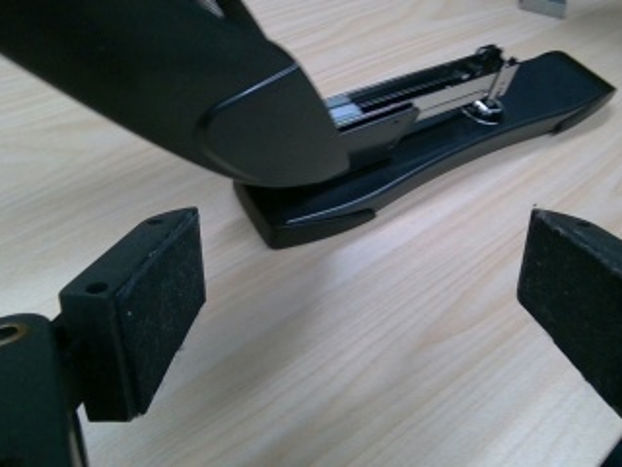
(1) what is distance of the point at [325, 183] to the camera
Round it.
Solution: about 0.18 m
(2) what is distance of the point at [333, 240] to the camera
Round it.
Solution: about 0.18 m
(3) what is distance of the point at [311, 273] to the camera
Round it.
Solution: about 0.17 m
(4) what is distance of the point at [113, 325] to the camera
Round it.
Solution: about 0.07 m
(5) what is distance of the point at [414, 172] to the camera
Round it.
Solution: about 0.19 m
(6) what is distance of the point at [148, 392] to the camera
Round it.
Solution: about 0.08 m
